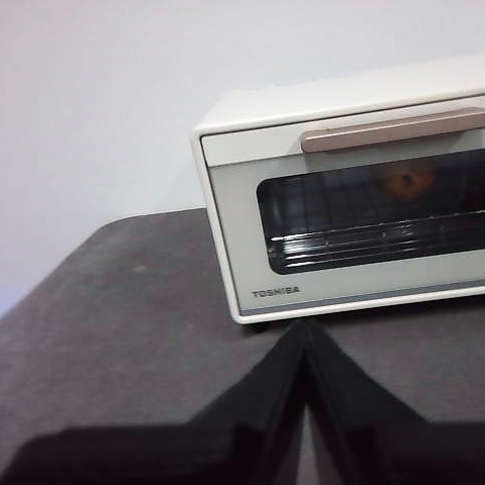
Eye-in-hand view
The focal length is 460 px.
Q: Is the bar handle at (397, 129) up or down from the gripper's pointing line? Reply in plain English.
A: In the end effector's frame, pointing straight at the bar handle at (397, 129) requires the gripper to move up.
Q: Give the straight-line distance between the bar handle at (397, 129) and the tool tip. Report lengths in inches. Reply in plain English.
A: Measured from the fingertips, the bar handle at (397, 129) is 9.3 in away.
